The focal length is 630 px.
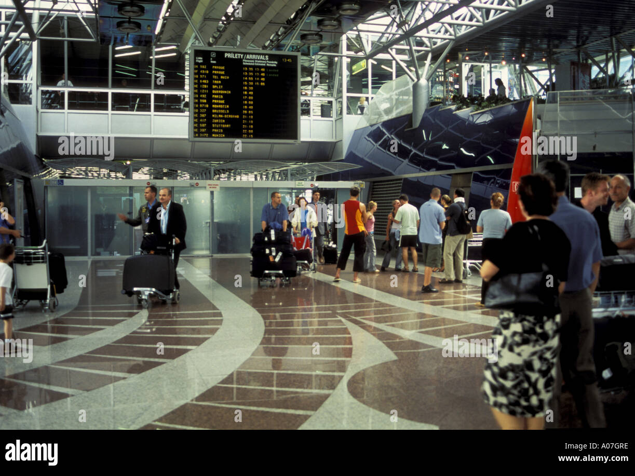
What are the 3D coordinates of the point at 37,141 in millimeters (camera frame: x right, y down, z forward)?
(-10276, -3527, 22987)

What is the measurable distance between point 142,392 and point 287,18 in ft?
46.5

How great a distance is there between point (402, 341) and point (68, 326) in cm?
426

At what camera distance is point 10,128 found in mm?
17115

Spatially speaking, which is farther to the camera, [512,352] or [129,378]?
[129,378]

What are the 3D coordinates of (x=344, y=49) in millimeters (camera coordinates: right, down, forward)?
(1074, -7515, 24908)

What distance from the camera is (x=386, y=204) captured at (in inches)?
845

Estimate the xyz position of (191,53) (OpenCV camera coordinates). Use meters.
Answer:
(-2.62, -3.83, 12.98)

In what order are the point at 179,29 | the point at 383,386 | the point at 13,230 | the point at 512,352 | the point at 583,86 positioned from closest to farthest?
1. the point at 512,352
2. the point at 383,386
3. the point at 13,230
4. the point at 583,86
5. the point at 179,29

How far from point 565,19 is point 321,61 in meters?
11.5

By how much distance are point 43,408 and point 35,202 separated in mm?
16453

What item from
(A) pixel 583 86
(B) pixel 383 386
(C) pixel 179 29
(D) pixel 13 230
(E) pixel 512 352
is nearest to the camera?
(E) pixel 512 352

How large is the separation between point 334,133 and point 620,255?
22.1 meters

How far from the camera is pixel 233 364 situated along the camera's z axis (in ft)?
19.5

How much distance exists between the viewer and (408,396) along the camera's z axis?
487cm

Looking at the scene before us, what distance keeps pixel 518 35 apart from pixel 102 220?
46.3ft

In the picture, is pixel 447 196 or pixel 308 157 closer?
pixel 447 196

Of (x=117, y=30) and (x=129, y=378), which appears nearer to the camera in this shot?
(x=129, y=378)

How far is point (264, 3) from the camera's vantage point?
55.7 feet

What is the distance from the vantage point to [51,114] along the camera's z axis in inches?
912

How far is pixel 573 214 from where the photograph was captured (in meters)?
3.92

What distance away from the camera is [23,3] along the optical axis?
47.9ft

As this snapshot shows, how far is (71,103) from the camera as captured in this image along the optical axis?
23.6m
